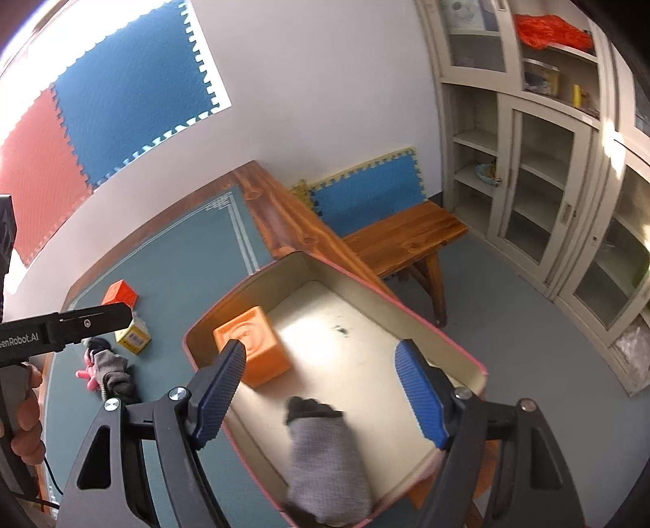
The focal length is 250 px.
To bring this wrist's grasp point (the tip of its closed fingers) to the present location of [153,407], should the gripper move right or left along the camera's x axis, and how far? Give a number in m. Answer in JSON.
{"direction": "left", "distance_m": 0.058}

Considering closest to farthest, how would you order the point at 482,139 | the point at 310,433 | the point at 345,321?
the point at 310,433 < the point at 345,321 < the point at 482,139

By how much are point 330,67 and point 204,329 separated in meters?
0.960

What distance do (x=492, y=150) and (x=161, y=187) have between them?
1.453 meters

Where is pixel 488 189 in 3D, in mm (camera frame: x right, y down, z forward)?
(919, -480, 1071)

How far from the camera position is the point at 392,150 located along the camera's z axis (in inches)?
40.34

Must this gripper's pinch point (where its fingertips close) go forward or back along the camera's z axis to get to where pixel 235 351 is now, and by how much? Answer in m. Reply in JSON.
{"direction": "back", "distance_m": 0.028}

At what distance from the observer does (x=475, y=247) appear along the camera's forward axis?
122.8 centimetres

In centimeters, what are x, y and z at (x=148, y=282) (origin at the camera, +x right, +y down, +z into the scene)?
(-37.4, 1.0, 45.3)

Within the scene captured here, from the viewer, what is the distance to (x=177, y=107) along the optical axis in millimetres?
585

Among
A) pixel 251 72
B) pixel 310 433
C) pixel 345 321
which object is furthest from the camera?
pixel 251 72

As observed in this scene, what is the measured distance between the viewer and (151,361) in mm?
305

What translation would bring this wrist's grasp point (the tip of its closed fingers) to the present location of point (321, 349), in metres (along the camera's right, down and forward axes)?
(0.001, 0.041, 0.129)

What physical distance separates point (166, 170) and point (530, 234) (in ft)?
5.809

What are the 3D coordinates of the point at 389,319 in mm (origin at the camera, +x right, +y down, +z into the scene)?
(68, 41, 234)

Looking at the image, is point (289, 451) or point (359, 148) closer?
point (289, 451)

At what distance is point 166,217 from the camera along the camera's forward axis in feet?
2.251

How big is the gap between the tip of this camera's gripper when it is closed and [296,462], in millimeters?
96

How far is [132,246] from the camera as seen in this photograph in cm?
63.7

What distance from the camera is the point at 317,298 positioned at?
1.007 feet

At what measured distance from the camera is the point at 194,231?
0.539 m

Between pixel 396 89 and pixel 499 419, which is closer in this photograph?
pixel 499 419

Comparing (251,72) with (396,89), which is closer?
(251,72)

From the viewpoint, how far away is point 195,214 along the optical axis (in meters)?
0.606

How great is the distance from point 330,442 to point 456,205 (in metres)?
1.650

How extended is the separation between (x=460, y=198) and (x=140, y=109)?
1.748 metres

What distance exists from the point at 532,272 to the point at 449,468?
1.393 metres
